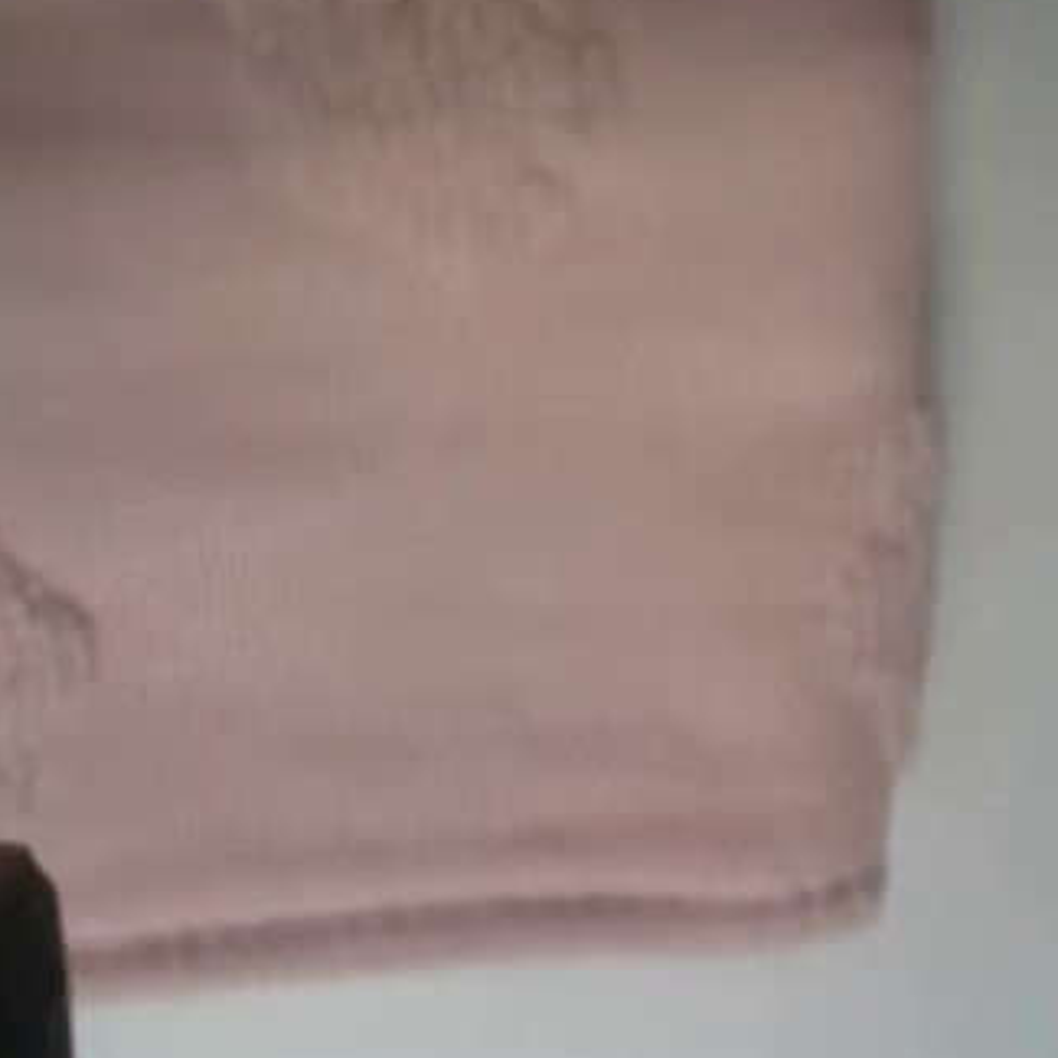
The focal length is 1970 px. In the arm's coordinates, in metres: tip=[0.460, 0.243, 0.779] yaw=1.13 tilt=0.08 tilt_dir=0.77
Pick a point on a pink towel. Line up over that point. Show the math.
Pink towel: pixel (240, 151)
Where the gripper would land: (609, 572)
Gap right in the picture ≈ -0.027 m
Gap up in the picture ≈ 0.037 m
Picture right, in the arm's axes = (cos(yaw), sin(yaw)) = (cos(1.13), sin(1.13)) = (0.427, 0.904)
Picture up, in the arm's axes = (-sin(yaw), cos(yaw)) = (-0.904, 0.427)
Move = gap right × picture right + gap up × picture up = -0.027 × (0.427, 0.904) + 0.037 × (-0.904, 0.427) = (-0.045, -0.009) m
New position = tip + move = (0.460, 0.243) + (-0.045, -0.009) = (0.415, 0.234) m
Length of the move = √((-0.045)² + (-0.009)²) = 0.046 m
Lined up already (within 0.02 m)? 0.046 ≥ 0.02, so no
